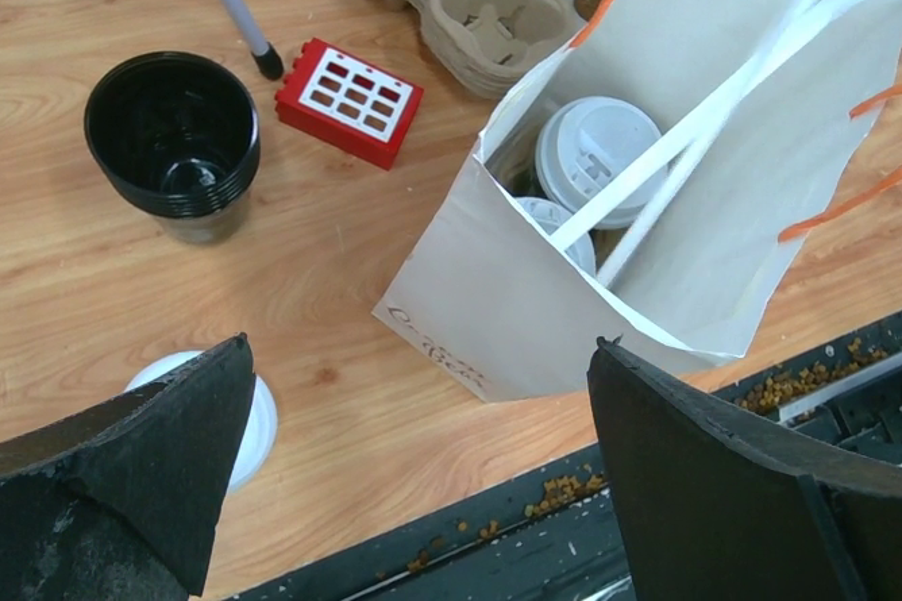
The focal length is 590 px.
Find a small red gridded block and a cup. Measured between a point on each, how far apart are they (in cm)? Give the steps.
Small red gridded block: pixel (346, 101), depth ≈ 44.2 cm
Cup: pixel (170, 111), depth ≈ 35.9 cm
Difference in the image plane ≈ 10.2 cm
Depth difference = 44.2 - 35.9 = 8.3 cm
Straight-line distance = sqrt(difference in the image plane^2 + depth difference^2) = sqrt(10.2^2 + 8.3^2) = 13.2 cm
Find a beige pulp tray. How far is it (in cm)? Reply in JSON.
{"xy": [497, 12], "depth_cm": 49.1}
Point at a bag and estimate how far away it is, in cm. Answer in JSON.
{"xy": [783, 54], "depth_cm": 27.3}
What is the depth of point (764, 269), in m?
0.21
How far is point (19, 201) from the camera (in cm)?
40.3
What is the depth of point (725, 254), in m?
0.25
